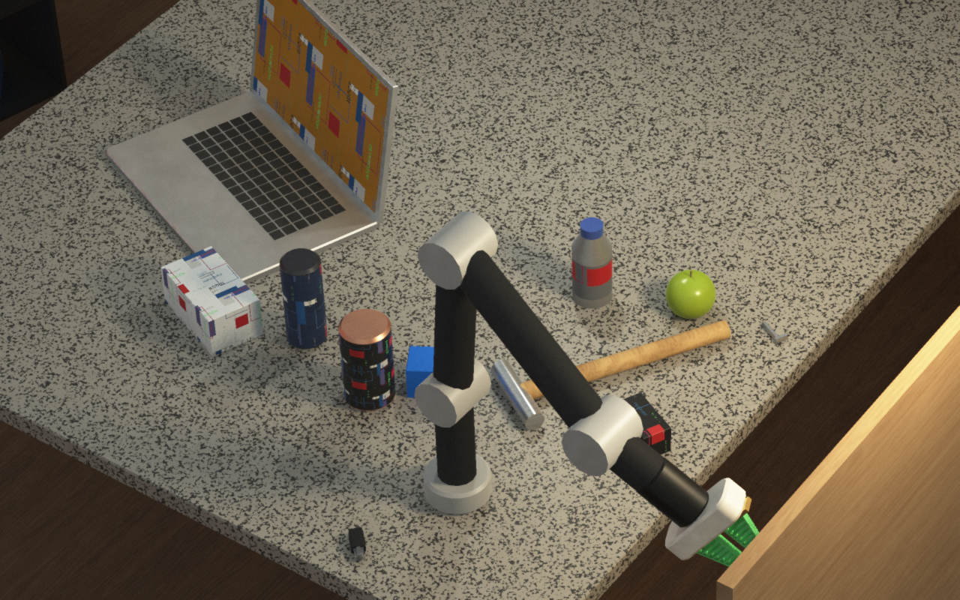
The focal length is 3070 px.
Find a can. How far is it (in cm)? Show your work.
Location: (367, 359)
Edge pixels: (363, 309), (370, 410)
Size in the image = sqrt((370 - 363)**2 + (410 - 309)**2) = 101 px
Actual size ~ 13.3 cm
Depth = focal length * actual size / size in the image = 3070 * 13.3 / 101 = 404.3 cm
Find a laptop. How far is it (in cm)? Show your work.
Location: (275, 149)
Edge pixels: (185, 244), (371, 60)
Size in the image = sqrt((371 - 185)**2 + (244 - 60)**2) = 262 px
Actual size ~ 35.7 cm
Depth = focal length * actual size / size in the image = 3070 * 35.7 / 262 = 418.3 cm
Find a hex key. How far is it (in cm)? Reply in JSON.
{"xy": [773, 334], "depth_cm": 397.0}
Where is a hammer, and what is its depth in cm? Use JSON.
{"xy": [604, 367], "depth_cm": 391.1}
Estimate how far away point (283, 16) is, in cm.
424.0
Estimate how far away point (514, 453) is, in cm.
383.0
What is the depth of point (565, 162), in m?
4.260
